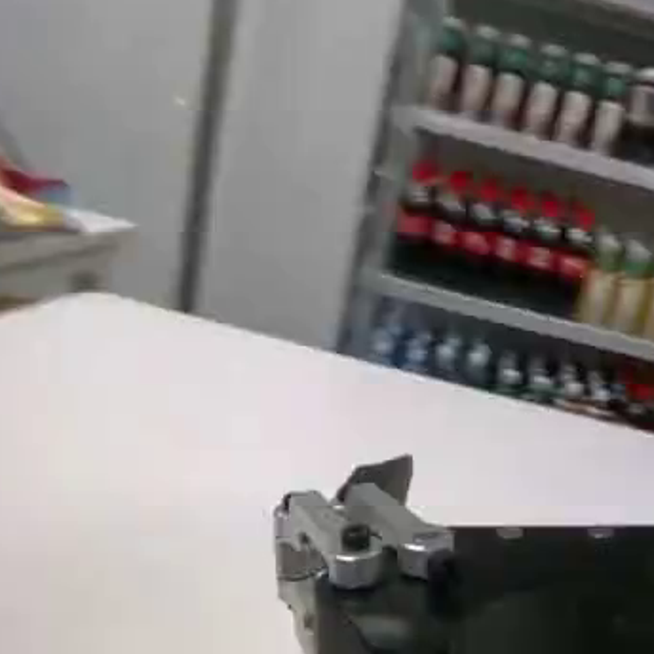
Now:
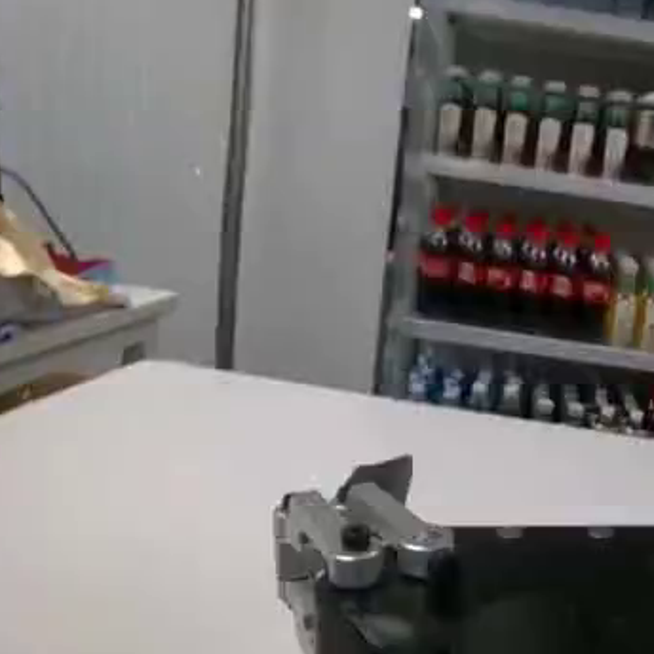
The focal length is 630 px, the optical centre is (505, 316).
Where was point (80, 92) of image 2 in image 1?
out of view
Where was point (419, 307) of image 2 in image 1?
[391, 264]
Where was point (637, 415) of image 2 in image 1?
[603, 395]
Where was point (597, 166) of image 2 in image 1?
[588, 138]
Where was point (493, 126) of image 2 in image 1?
[485, 84]
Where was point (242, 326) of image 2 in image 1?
[208, 265]
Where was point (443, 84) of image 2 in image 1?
[438, 34]
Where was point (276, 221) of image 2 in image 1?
[252, 160]
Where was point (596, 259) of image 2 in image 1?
[577, 234]
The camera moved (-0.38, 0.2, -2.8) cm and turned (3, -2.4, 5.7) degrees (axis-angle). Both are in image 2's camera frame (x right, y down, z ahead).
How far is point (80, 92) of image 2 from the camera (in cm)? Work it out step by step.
Same point in image 1: out of view, so can't triangulate
Depth by eye: about 192.8 cm
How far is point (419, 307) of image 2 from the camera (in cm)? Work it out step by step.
Same point in image 1: (391, 264)
Lens distortion: small
With the camera's turn undone = (391, 264) rotated by (-3, 2.4, -5.7) degrees = (415, 307)
Shift in x = 415 - 419 = -4 px, too small to triangulate
Depth by eye: about 143.7 cm
